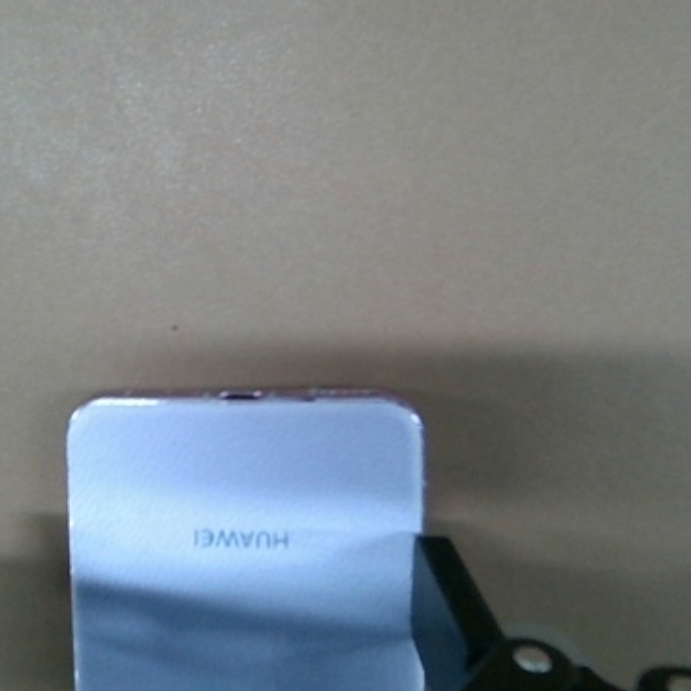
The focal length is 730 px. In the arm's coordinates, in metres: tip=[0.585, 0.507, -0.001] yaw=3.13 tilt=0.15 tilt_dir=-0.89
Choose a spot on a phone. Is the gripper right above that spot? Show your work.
Phone: pixel (248, 560)
Where the gripper would land: (206, 554)
Offset right in the image ≈ 0.011 m
Offset up in the image ≈ 0.004 m
Image right, in the arm's axes = (cos(yaw), sin(yaw)) = (cos(3.13), sin(3.13)) = (-1.000, 0.012)
Image up, in the arm's axes = (-sin(yaw), cos(yaw)) = (-0.012, -1.000)
Move = offset right · image right + offset up · image up = 0.011 · (-1.000, 0.012) + 0.004 · (-0.012, -1.000) = (-0.011, -0.004) m
New position = tip + move = (0.585, 0.507) + (-0.011, -0.004) = (0.574, 0.503) m
Length of the move = √((-0.011)² + (-0.004)²) = 0.012 m
Lined up (within 0.02 m)? 0.012 < 0.02, so yes
